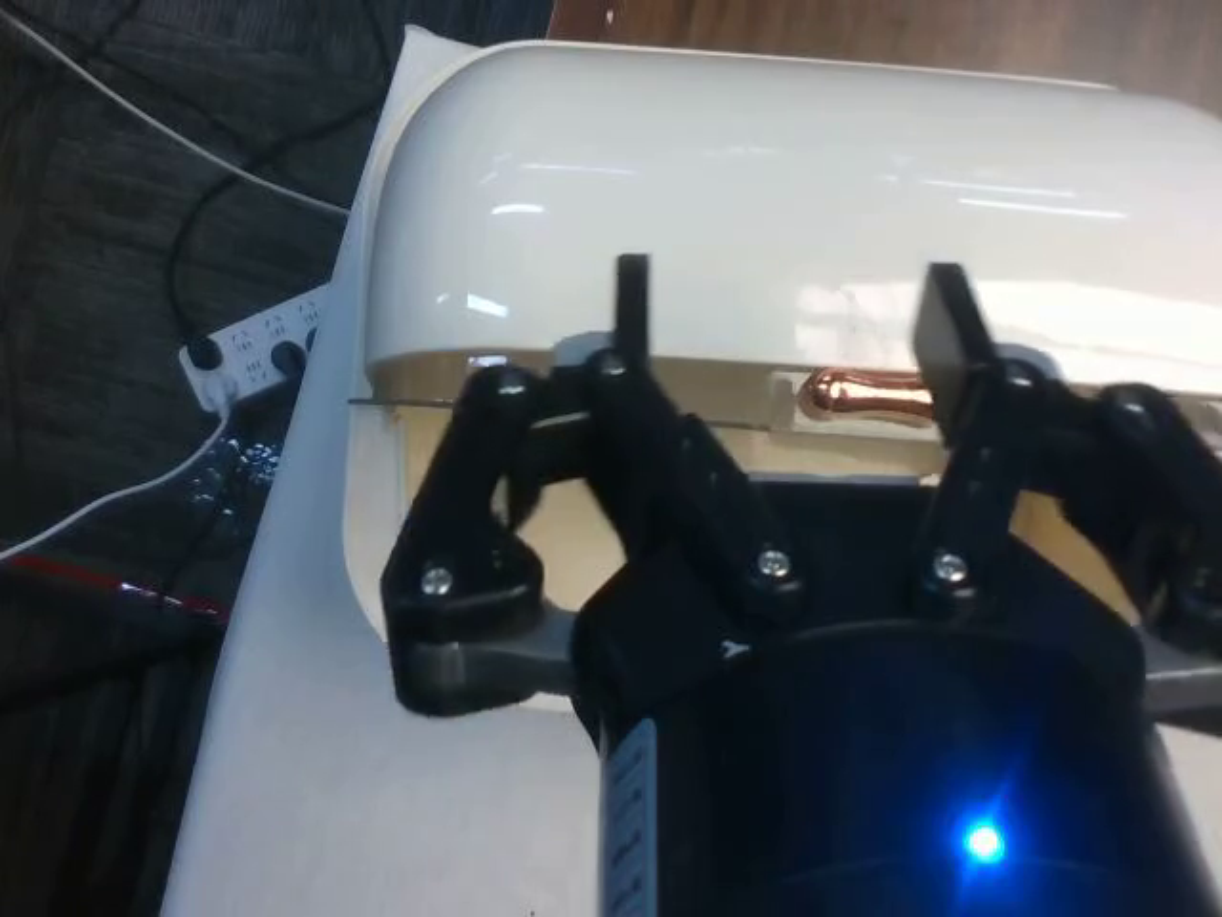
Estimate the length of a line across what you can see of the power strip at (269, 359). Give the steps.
Physical size ≈ 8.5 cm
Edge pixels: (250, 318), (280, 382)
Size in the image = sqrt((280 - 250)^2 + (382 - 318)^2) = 71 px
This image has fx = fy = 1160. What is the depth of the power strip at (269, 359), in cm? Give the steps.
Distance from the camera = focal length * physical size / size in the image = 1160 * 8.5 / 71 = 138.9 cm
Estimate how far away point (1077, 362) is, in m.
0.367
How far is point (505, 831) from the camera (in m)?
0.588
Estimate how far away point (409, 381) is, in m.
0.348
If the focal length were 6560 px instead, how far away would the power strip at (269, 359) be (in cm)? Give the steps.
Distance from the camera = focal length * physical size / size in the image = 6560 * 8.5 / 71 = 785.4 cm
